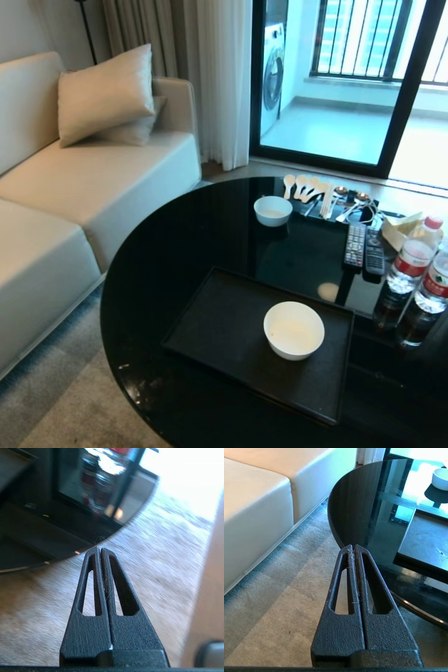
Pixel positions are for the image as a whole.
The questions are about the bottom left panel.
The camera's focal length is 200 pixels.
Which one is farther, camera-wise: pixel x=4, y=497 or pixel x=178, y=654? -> Pixel x=178, y=654
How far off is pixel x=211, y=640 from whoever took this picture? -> ~904 mm
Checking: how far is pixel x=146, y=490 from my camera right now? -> ~526 mm
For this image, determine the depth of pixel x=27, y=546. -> ~369 mm
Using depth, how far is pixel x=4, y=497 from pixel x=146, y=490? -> ~341 mm
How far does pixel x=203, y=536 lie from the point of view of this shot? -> ~1144 mm
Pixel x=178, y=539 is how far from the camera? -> ~1094 mm
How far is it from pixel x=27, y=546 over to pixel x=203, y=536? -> ~1012 mm
